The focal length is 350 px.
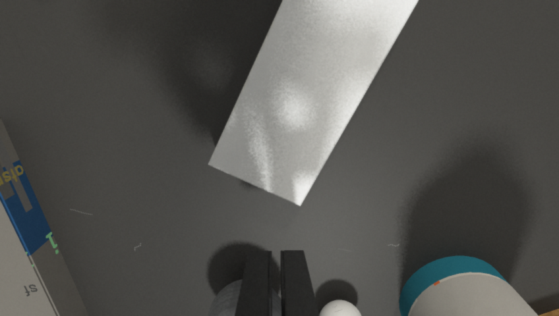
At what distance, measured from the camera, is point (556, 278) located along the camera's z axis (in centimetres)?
20.5

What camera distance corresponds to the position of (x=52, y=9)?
0.521 feet

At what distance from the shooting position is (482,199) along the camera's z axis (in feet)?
0.619

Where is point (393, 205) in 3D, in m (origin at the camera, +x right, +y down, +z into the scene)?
(0.062, 0.026, 0.190)

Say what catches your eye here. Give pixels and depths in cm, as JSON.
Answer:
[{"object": "box", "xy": [306, 90], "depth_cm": 14.8}]

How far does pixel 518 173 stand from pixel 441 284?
0.071m

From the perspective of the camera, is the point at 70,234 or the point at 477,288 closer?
the point at 477,288

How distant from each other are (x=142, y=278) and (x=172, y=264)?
0.021 metres

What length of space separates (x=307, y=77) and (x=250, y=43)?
0.119 ft

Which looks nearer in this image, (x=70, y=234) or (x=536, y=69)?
(x=536, y=69)

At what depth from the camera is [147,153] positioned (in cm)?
18.1

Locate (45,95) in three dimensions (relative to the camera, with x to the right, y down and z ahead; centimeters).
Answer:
(-11.5, -3.1, 17.2)

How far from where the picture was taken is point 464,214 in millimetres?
192

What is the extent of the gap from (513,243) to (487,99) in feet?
0.287

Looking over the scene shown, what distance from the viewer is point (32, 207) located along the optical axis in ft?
0.612

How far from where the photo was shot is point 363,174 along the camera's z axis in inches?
7.26

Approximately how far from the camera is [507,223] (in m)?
0.193
